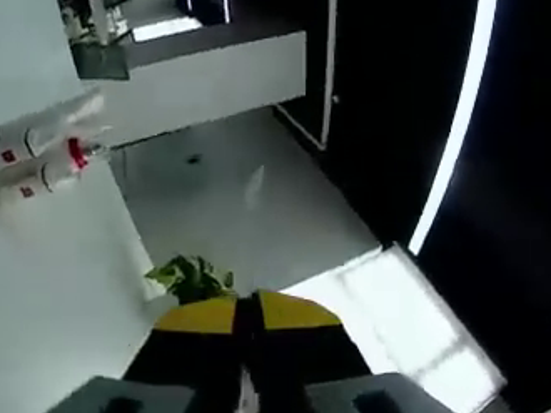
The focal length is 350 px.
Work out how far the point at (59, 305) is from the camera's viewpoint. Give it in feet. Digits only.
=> 1.5
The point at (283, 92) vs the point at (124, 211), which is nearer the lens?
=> point at (124, 211)
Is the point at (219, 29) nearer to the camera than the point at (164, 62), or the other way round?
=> point at (164, 62)
